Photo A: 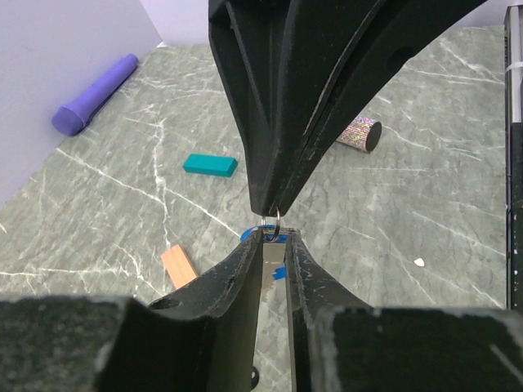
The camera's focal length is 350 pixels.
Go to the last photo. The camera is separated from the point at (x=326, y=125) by 11.2 cm.
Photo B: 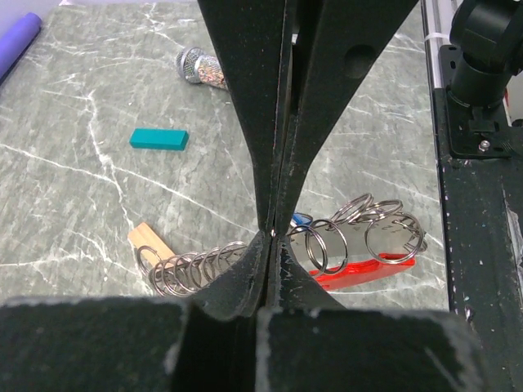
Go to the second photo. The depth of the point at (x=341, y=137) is 44.9 cm.
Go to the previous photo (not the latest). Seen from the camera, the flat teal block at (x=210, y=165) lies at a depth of 48.8 cm.
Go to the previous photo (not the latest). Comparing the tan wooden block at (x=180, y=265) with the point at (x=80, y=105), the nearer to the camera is the tan wooden block at (x=180, y=265).
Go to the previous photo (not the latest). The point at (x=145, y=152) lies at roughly 57.3 cm from the camera.
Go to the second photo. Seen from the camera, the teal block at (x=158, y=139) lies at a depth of 48.3 cm.
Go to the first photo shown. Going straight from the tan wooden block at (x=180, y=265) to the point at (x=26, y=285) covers 22.4 cm.
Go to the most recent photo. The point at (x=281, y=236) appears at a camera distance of 13.5 cm.
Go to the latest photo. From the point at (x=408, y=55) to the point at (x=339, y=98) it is 49.5 cm.
